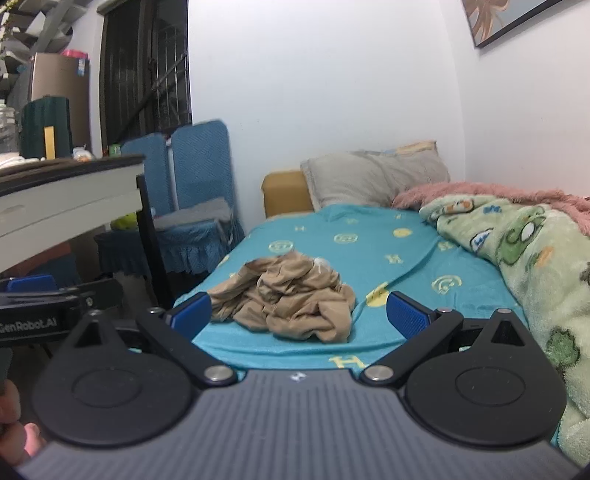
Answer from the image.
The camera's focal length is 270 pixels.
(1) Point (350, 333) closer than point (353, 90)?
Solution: yes
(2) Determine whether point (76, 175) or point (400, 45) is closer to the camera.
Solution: point (76, 175)
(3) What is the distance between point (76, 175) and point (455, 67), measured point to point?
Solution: 1.738 m
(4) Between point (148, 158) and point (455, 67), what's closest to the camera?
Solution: point (455, 67)
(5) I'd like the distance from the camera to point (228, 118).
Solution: 1.413 m
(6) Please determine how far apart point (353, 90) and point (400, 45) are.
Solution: 0.398 m
